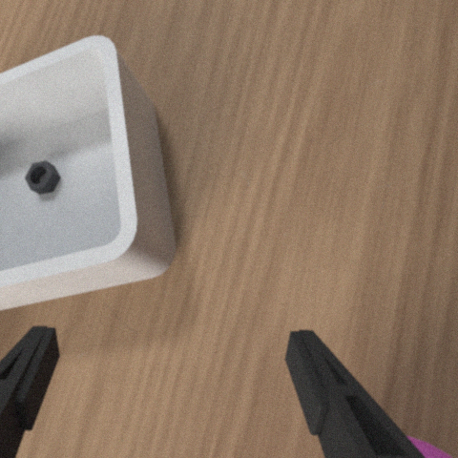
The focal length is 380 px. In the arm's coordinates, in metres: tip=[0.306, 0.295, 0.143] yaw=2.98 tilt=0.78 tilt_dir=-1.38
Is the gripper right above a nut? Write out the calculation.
Nut: pixel (37, 176)
Going straight down, the gripper lands at: (219, 338)
Gap right in the picture ≈ -0.082 m
Gap up in the picture ≈ 0.070 m
Picture right, in the arm's axes = (cos(yaw), sin(yaw)) = (cos(2.98), sin(2.98)) = (-0.987, 0.161)
Picture up, in the arm's axes = (-sin(yaw), cos(yaw)) = (-0.161, -0.987)
Move = gap right · picture right + gap up · picture up = -0.082 · (-0.987, 0.161) + 0.070 · (-0.161, -0.987) = (0.070, -0.082) m
New position = tip + move = (0.306, 0.295) + (0.070, -0.082) = (0.376, 0.213) m
Distance to move = √(0.070² + (-0.082)²) = 0.108 m
Lined up (within 0.02 m)? 0.108 ≥ 0.02, so no
